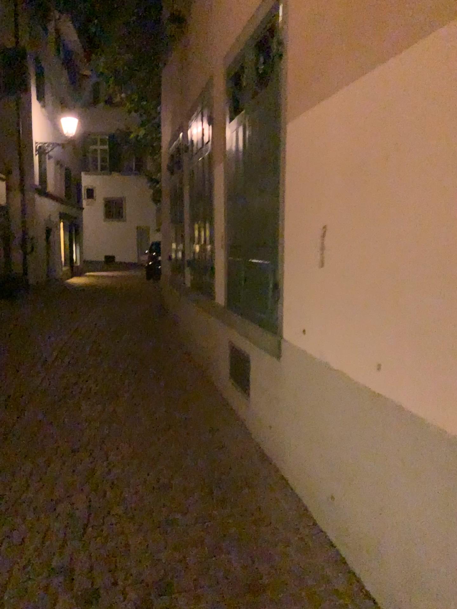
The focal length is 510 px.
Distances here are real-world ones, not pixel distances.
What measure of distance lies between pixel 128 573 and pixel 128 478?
0.86 meters

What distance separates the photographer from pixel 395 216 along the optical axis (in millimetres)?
1905

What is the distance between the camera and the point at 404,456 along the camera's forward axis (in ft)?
6.17

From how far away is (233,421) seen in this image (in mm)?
4078

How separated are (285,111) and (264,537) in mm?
2396

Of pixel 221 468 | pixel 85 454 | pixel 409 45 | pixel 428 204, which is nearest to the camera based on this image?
pixel 428 204

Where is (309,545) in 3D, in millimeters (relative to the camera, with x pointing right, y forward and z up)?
(400, 2471, -1205)

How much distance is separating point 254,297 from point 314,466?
1474mm

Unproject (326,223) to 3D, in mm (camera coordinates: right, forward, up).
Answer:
(492, 2527, 370)

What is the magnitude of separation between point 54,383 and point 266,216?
107 inches

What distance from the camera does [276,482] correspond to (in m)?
3.09

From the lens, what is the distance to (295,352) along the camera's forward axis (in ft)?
9.94

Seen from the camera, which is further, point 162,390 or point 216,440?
point 162,390

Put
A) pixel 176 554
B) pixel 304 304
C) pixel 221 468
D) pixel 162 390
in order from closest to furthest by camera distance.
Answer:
pixel 176 554 < pixel 304 304 < pixel 221 468 < pixel 162 390

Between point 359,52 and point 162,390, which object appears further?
point 162,390

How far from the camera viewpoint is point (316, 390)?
8.87 ft

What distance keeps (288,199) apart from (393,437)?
1634mm

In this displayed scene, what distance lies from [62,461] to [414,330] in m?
2.59

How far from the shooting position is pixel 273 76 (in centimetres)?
332

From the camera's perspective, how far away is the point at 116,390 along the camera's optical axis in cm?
469

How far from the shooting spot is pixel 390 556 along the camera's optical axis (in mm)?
2010

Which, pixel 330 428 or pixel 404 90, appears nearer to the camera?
pixel 404 90

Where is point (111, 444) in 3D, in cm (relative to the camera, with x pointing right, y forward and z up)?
(-83, 366, -106)
